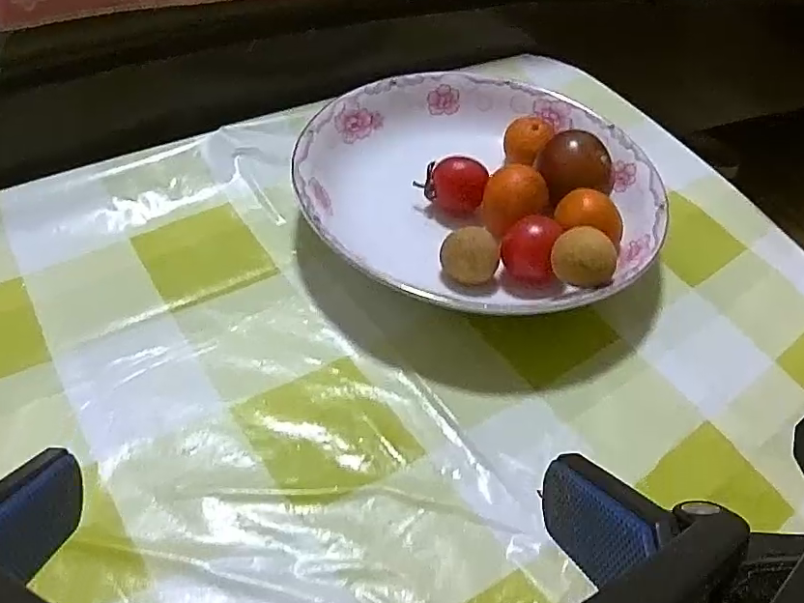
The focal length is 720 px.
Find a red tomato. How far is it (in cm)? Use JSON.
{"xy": [528, 242], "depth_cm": 29.8}
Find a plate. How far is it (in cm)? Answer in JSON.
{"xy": [361, 158], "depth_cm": 37.0}
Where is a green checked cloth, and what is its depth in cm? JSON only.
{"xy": [313, 459], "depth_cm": 26.0}
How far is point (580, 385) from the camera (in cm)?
28.2
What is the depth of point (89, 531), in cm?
23.4
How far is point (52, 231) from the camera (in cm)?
34.2
